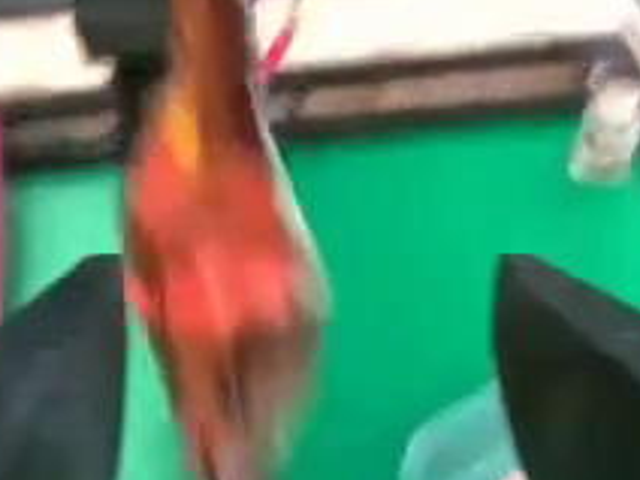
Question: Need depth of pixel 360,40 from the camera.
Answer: 815 mm

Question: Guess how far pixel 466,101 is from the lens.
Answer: 759 mm

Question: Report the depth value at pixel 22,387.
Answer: 73 mm

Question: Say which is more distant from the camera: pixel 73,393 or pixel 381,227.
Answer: pixel 381,227

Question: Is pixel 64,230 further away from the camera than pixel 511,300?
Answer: yes

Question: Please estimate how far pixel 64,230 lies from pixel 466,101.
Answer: 317 mm

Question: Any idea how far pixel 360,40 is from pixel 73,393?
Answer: 760 mm

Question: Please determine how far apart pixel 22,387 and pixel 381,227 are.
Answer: 623 mm

